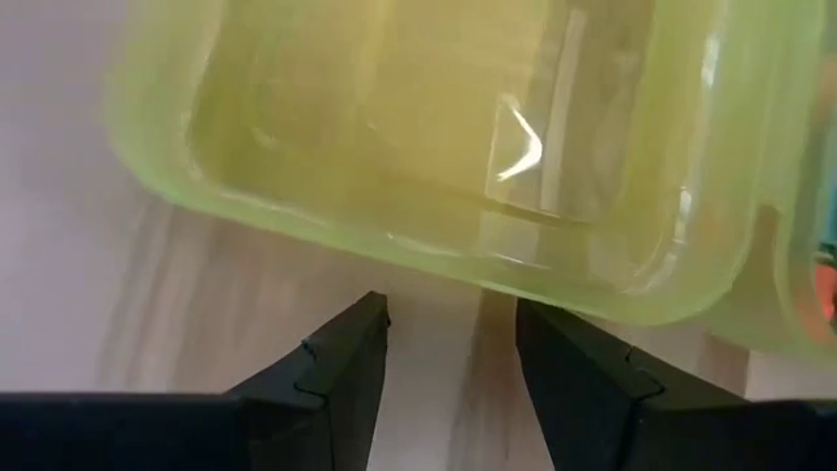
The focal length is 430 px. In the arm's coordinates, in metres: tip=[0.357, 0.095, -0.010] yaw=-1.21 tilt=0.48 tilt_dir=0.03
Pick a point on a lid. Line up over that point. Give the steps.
Lid: pixel (506, 144)
Going straight down, the gripper lands at: (458, 312)
Gap right in the picture ≈ 0.014 m
Gap up in the picture ≈ 0.045 m
Picture right, in the arm's axes = (cos(yaw), sin(yaw)) = (cos(-1.21), sin(-1.21)) = (0.353, -0.936)
Picture up, in the arm's axes = (-sin(yaw), cos(yaw)) = (0.936, 0.353)
Move = gap right * picture right + gap up * picture up = 0.014 * (0.353, -0.936) + 0.045 * (0.936, 0.353) = (0.047, 0.003) m
New position = tip + move = (0.357, 0.095) + (0.047, 0.003) = (0.404, 0.098) m
Length of the move = sqrt(0.047^2 + 0.003^2) = 0.047 m
Lined up before the move (within 0.02 m)? 0.047 >= 0.02, so no
